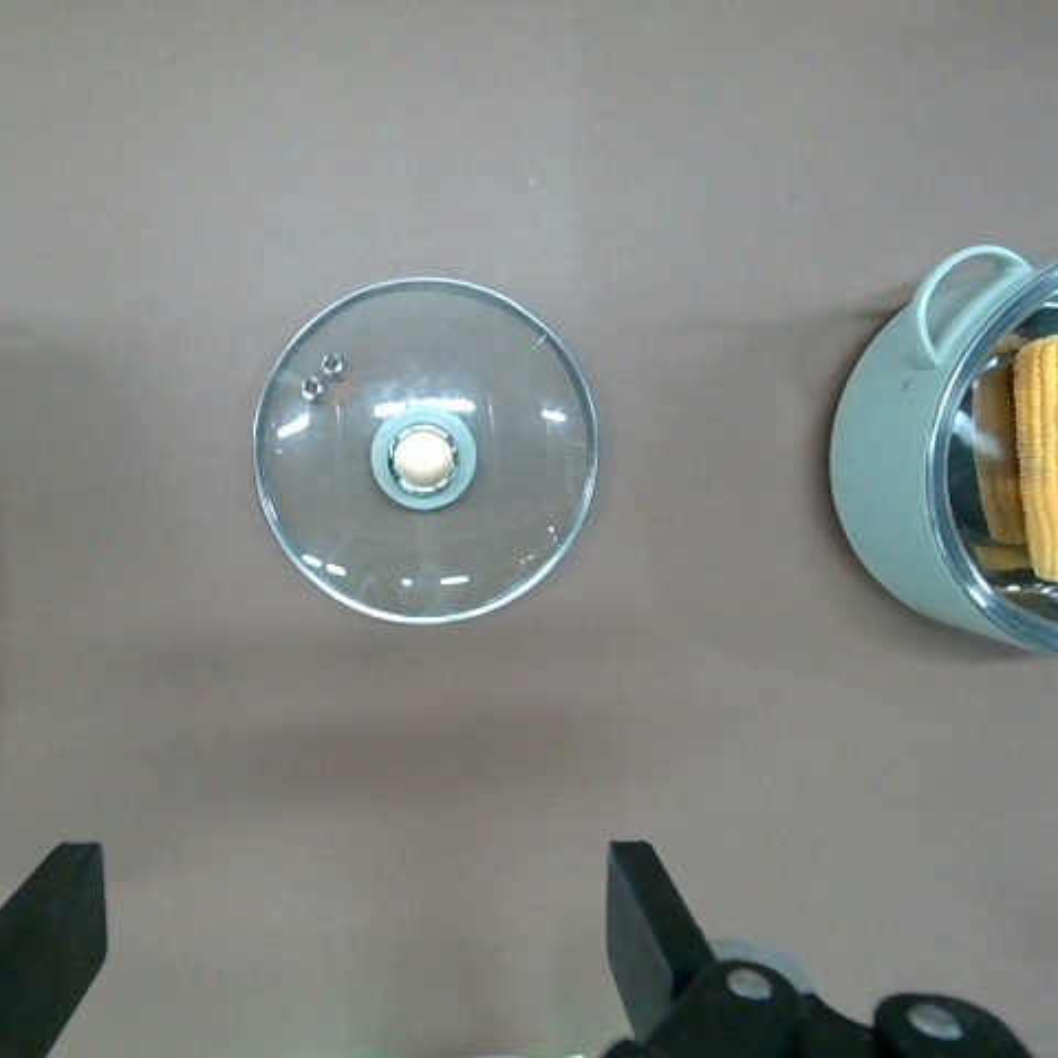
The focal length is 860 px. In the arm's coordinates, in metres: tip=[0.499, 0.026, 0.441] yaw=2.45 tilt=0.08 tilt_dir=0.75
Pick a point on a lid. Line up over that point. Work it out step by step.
Lid: at (428, 419)
Spot straight below the gripper: (404, 519)
Error right in the picture ≈ 0.018 m
Error up in the picture ≈ 0.071 m
Picture right, in the arm's axes = (cos(yaw), sin(yaw)) = (cos(2.45), sin(2.45)) = (-0.770, 0.638)
Picture up, in the arm's axes = (-sin(yaw), cos(yaw)) = (-0.638, -0.770)
Move = error right · picture right + error up · picture up = 0.018 · (-0.770, 0.638) + 0.071 · (-0.638, -0.770) = (-0.059, -0.043) m
Goal = tip + move = (0.499, 0.026) + (-0.059, -0.043) = (0.440, -0.017) m
Distance to move = √((-0.059)² + (-0.043)²) = 0.073 m
Lined up before the move (within 0.02 m)? 0.073 ≥ 0.02, so no
